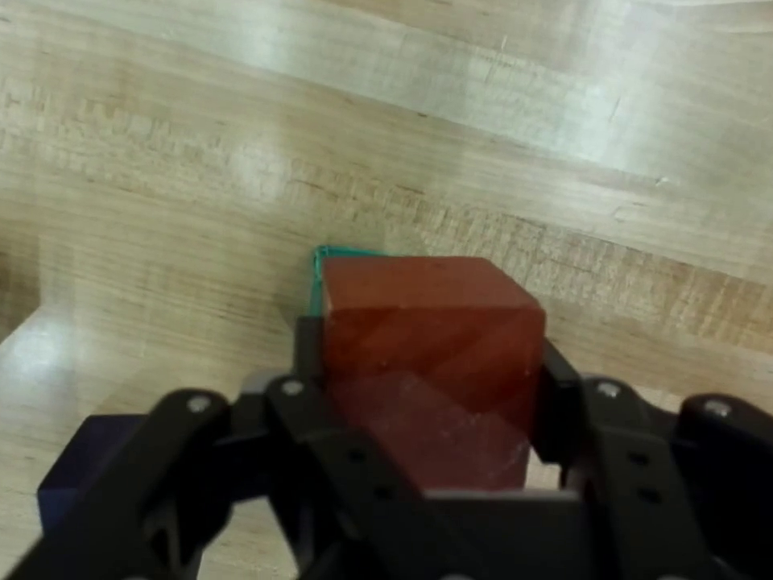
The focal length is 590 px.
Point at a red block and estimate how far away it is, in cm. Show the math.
Location: (428, 362)
Edges: (323, 371), (538, 374)
Size in pixels = sqrt((538 - 323)^2 + (374 - 371)^2) = 215 px
Actual size ≈ 5.1 cm
Distance from the camera = focal length * actual size / size in pixels = 590 * 5.1 / 215 = 14.0 cm
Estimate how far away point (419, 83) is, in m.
0.209
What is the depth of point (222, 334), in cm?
23.7
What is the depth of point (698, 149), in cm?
21.6
